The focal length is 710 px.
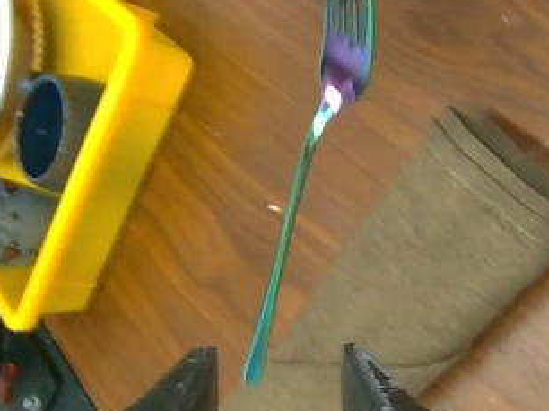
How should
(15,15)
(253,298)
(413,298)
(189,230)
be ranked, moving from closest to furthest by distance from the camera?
(413,298) → (253,298) → (189,230) → (15,15)

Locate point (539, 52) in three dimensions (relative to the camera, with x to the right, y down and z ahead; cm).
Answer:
(12.2, -7.0, 33.1)

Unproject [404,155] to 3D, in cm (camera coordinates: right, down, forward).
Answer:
(6.8, -2.6, 37.4)

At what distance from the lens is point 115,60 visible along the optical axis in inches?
21.89

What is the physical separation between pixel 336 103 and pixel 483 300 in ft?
0.398

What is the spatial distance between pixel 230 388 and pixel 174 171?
157 millimetres

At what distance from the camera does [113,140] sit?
480 millimetres

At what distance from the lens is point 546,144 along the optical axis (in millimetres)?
322

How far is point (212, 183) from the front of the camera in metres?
0.474

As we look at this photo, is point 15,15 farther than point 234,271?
Yes

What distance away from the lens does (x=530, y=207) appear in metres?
0.295

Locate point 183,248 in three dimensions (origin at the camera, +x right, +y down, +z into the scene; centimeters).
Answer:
(-6.2, 3.0, 48.7)

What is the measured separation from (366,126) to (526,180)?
10.6cm

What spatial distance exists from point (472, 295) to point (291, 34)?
0.206 metres

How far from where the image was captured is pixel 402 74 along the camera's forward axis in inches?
14.96

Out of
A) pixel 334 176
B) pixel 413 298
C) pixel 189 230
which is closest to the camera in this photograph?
pixel 413 298

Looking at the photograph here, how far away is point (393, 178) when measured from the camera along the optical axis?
1.236 feet

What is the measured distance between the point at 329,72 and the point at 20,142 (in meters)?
0.349

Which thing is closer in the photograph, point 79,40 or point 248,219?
point 248,219

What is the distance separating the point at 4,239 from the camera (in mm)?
502

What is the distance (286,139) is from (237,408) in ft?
0.531

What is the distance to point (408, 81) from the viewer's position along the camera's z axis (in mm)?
378

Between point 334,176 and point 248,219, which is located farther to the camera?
point 248,219
